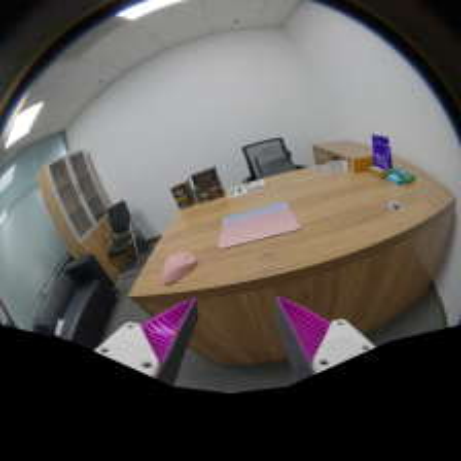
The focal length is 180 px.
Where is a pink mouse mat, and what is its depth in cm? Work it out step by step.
Location: (260, 227)
Endpoints: (221, 233), (293, 215)
Apparent size = sqrt((293 - 221)^2 + (233 - 215)^2) = 74 px
Physical size: about 25.7 cm
Depth = focal length * physical size / apparent size = 180 * 25.7 / 74 = 62.5 cm
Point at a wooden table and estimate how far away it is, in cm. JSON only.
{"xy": [309, 237], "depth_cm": 46.5}
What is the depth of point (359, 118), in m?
1.53
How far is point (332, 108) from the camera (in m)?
1.55
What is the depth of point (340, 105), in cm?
150.6
